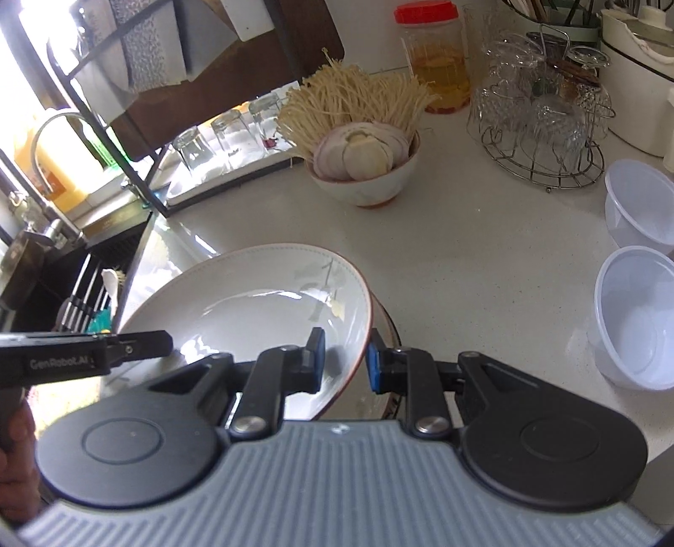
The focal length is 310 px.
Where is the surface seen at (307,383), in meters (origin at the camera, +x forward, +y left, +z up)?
(0.096, 0.011, -0.041)

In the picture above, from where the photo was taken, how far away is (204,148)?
455 mm

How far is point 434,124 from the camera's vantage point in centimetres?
40.8

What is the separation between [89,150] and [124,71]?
52.8 centimetres

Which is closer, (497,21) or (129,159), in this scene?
(497,21)

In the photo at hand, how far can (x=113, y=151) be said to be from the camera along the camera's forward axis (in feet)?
1.125

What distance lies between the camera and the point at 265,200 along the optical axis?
0.402 metres

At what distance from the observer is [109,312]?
1.605 ft

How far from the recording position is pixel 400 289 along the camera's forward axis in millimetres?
271

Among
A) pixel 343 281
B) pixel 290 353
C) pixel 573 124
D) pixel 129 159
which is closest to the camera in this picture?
pixel 290 353

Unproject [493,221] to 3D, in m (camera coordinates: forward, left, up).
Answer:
(0.285, -0.150, 0.037)

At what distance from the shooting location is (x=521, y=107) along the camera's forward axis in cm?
24.9

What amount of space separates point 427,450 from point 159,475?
0.157 ft

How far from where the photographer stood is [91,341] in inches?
4.79

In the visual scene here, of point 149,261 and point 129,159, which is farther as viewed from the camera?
point 129,159

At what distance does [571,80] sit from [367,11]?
13.20 inches

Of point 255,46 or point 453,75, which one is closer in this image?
point 255,46

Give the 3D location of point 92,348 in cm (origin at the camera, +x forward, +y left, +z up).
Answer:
(12.1, 13.2, -4.8)

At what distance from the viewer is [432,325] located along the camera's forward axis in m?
0.243

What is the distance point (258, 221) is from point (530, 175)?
1.095 feet

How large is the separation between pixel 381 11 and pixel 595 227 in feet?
1.396

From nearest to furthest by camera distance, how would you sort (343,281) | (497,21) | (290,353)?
(290,353), (343,281), (497,21)

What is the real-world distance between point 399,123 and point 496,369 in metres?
0.260
